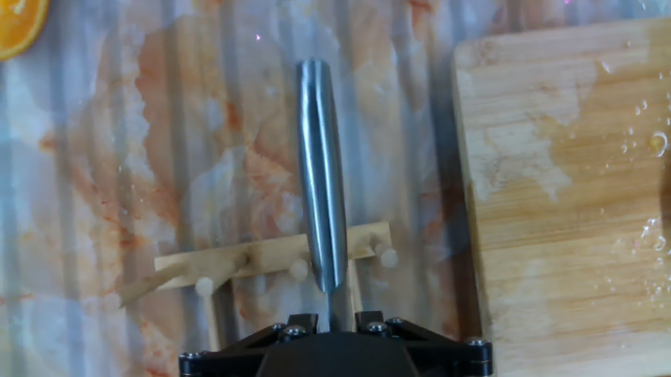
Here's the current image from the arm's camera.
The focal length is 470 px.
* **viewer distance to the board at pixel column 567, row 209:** 31.7 cm
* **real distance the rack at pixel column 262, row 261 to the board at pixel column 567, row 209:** 20.9 cm
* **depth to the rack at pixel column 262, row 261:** 32.8 cm
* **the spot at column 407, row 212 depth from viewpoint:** 33.4 cm
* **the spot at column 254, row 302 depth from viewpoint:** 33.2 cm
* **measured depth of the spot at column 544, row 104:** 31.7 cm
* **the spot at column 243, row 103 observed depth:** 33.2 cm
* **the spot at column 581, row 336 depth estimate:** 31.7 cm
